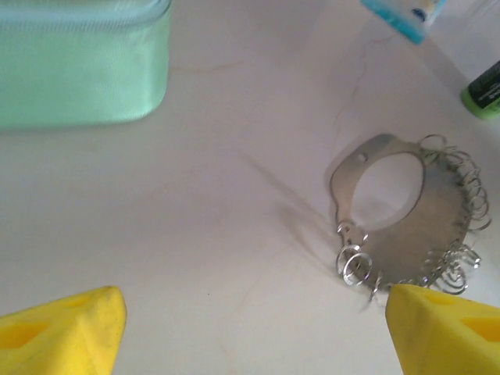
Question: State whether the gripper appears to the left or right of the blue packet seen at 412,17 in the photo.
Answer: left

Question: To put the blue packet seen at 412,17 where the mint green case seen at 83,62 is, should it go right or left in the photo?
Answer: left

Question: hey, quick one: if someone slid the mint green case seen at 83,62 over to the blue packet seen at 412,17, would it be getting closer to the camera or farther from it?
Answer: farther

